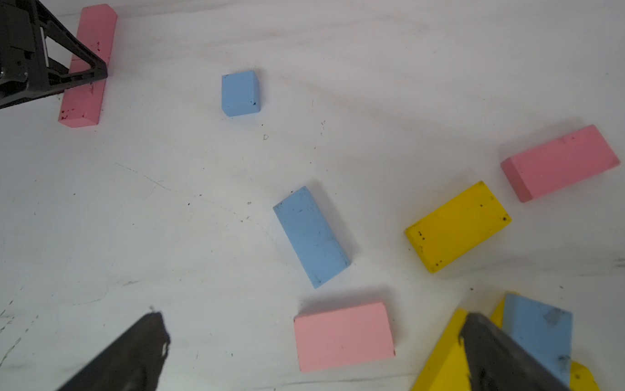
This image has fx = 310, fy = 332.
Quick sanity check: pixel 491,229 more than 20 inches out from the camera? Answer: No
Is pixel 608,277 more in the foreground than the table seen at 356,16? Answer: Yes
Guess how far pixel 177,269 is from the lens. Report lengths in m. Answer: Looks like 0.241 meters.
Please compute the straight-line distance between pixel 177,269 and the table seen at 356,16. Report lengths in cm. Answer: Around 25.1 centimeters.
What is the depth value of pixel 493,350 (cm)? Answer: Its depth is about 8.6 centimeters.
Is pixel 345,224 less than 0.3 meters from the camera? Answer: Yes
